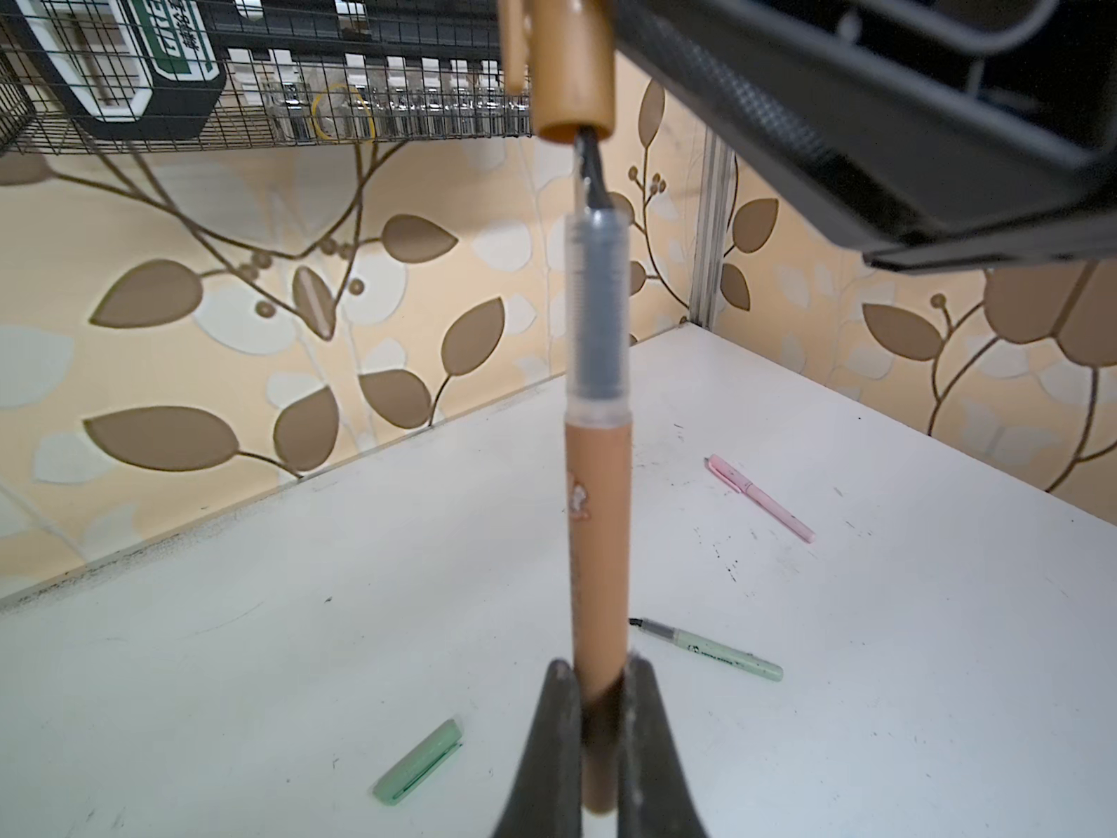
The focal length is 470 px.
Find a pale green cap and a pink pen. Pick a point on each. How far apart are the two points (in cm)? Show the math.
Pale green cap: pixel (418, 762), depth ≈ 31.1 cm
Pink pen: pixel (758, 499), depth ≈ 49.4 cm
Offset across the image ≈ 31.7 cm
Depth offset = 49.4 − 31.1 = 18.3 cm
Straight-line distance = √(offset across the image² + depth offset²) = √(31.7² + 18.3²) = 36.6 cm
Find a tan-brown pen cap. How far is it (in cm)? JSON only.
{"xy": [574, 72], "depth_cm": 6.7}
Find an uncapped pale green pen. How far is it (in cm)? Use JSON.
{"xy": [708, 650], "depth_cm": 37.0}
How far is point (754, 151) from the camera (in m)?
0.082
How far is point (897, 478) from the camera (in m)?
0.518
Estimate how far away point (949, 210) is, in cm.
6.6
